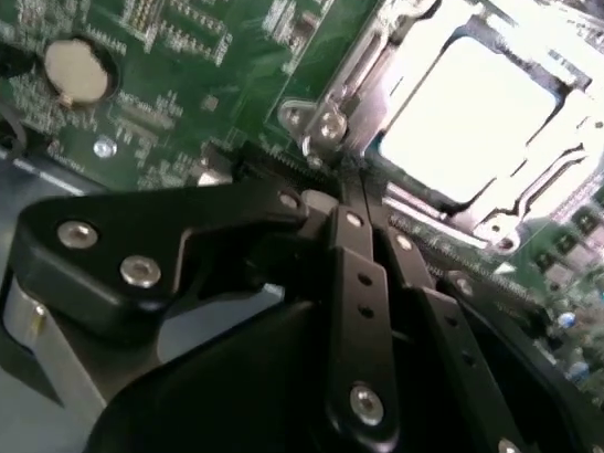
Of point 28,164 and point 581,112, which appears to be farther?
point 28,164

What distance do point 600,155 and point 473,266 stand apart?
0.195 ft

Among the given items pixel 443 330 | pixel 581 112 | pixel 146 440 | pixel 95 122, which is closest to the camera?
pixel 146 440

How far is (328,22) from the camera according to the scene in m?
0.129

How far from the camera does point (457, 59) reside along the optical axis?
0.406ft

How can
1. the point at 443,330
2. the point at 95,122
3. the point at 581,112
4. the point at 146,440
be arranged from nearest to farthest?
the point at 146,440
the point at 443,330
the point at 581,112
the point at 95,122

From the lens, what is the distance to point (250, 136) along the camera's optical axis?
15.2 cm

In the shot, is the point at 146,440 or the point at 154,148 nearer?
the point at 146,440

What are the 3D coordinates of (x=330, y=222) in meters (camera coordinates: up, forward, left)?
(0.001, 0.113, -0.007)

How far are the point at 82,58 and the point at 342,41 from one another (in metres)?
0.081

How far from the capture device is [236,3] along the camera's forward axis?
0.424 feet

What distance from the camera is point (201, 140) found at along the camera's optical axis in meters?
0.155

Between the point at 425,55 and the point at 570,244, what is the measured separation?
9.1 centimetres

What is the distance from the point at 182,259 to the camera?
3.21 inches

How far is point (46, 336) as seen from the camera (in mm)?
72

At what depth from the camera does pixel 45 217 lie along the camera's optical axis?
0.075 metres

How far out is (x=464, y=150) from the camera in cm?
13.8

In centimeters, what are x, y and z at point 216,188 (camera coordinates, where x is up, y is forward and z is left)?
(0.9, 10.3, 2.0)

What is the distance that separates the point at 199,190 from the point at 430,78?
0.076 meters

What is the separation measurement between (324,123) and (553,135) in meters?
0.073

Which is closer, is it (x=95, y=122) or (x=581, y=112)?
(x=581, y=112)

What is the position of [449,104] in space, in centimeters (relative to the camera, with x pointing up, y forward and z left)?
(3.7, 13.1, -4.5)

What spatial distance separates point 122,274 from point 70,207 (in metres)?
0.019
